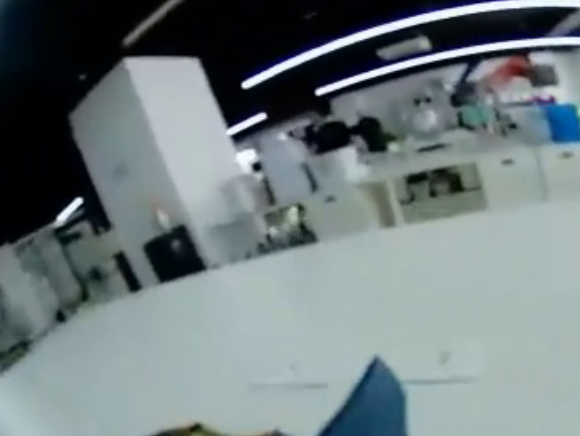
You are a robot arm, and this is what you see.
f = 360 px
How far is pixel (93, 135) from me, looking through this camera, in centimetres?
Around 294.7 centimetres.
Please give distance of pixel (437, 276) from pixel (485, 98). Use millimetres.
Around 6050 millimetres.
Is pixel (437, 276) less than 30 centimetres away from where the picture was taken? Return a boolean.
false
